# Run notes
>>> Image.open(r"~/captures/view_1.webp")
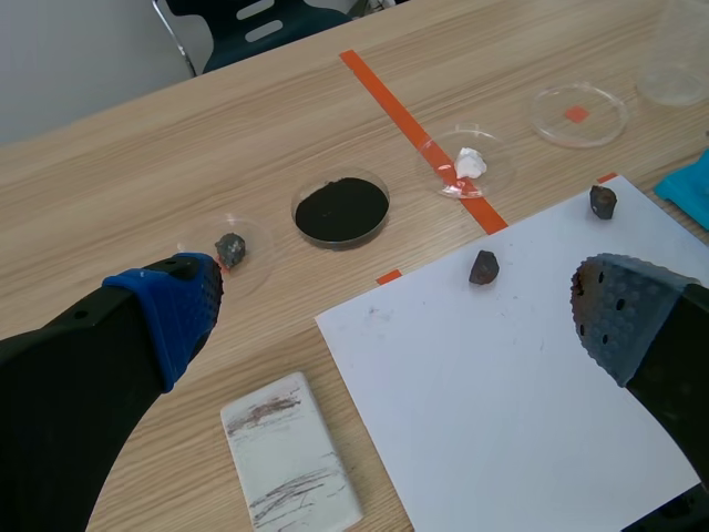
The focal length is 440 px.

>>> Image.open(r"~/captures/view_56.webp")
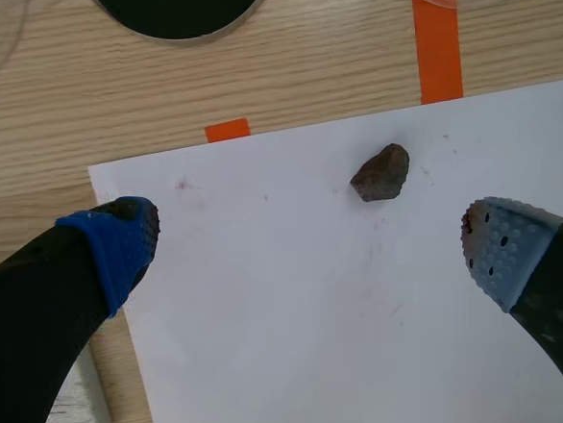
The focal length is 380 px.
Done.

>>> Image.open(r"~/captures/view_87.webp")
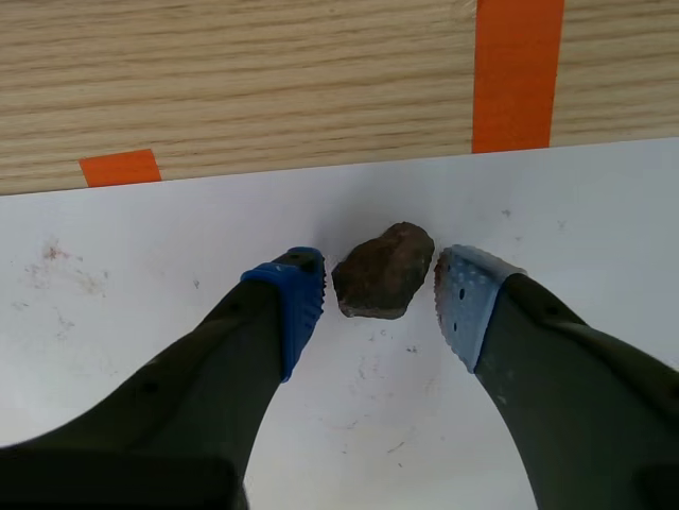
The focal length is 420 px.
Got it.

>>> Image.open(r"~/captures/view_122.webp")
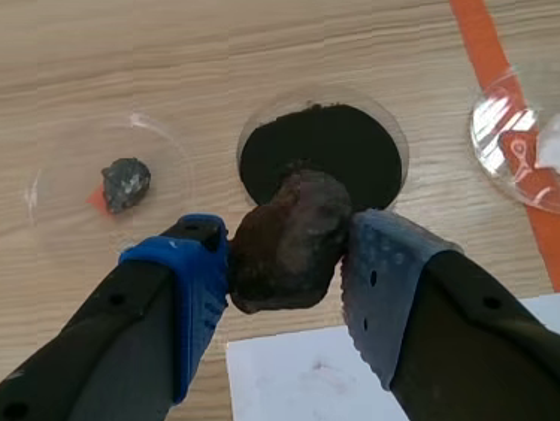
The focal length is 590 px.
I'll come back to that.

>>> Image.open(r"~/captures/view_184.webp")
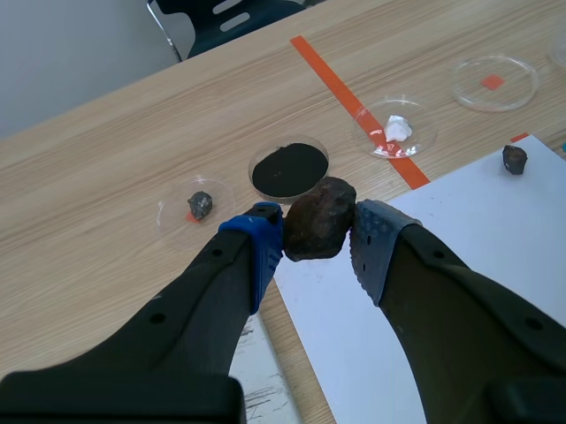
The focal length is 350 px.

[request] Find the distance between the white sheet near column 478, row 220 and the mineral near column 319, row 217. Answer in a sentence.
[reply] The distance from the white sheet near column 478, row 220 to the mineral near column 319, row 217 is 0.233 meters.
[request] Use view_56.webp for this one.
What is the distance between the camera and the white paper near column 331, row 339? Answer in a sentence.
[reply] In camera coordinates, the white paper near column 331, row 339 has a depth of 0.197 meters.
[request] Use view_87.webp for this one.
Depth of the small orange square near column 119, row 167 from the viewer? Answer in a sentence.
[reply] The z-distance from the camera to the small orange square near column 119, row 167 is 0.109 meters.
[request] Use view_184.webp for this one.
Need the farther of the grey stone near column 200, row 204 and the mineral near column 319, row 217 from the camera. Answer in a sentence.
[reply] Seen from the camera, of the grey stone near column 200, row 204 and the mineral near column 319, row 217 the further one is the grey stone.
